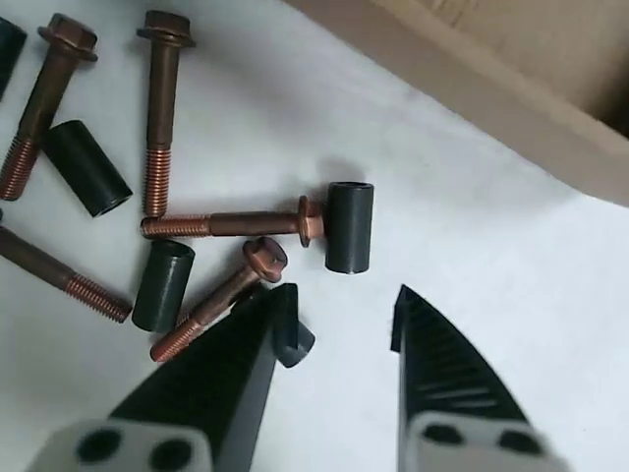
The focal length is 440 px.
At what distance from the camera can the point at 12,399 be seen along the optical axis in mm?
199

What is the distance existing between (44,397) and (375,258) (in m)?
0.161

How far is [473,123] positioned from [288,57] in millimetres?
77

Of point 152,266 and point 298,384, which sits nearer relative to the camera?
point 152,266

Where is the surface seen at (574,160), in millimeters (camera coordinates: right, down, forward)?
(83, -25, 147)

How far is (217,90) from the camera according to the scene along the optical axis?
0.175 metres

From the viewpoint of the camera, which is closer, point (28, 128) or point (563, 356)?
point (28, 128)

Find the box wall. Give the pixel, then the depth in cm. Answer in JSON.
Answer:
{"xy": [462, 88], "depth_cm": 13.9}

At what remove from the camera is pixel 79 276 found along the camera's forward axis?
0.183 meters

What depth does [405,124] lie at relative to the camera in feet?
0.590

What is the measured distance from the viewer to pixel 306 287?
0.192 m

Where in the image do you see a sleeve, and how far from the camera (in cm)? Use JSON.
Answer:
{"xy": [350, 226], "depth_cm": 16.9}

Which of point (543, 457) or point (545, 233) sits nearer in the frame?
point (543, 457)

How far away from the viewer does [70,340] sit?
194 millimetres

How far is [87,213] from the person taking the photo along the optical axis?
18.3cm

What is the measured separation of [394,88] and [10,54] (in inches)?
5.70

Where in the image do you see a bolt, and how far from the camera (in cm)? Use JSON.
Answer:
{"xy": [230, 224], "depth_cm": 17.4}

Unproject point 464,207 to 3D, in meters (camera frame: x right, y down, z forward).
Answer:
(0.060, -0.012, 0.189)

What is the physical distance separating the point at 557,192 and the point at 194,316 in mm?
162

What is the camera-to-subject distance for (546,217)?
192 millimetres
